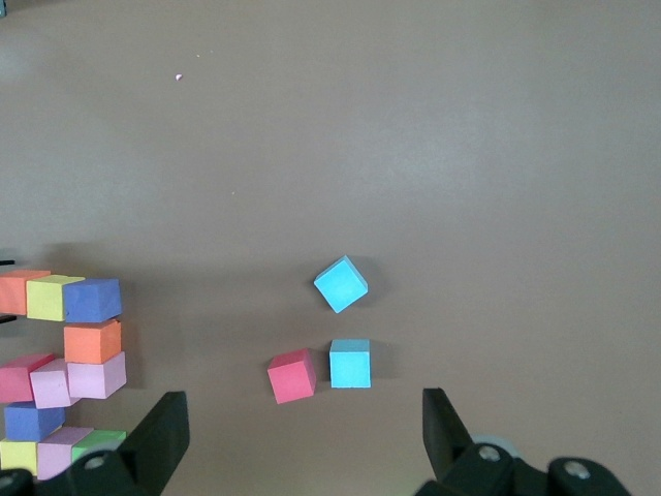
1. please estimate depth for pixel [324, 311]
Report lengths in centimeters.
Roughly 66.9 centimeters.
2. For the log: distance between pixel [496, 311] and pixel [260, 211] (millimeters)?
Around 418 millimeters.
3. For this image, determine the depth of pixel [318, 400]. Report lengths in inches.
Estimated at 27.1 inches.
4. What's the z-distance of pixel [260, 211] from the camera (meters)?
About 0.657 meters from the camera.
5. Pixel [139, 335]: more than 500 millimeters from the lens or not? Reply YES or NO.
YES.
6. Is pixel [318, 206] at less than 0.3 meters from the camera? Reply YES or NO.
NO.
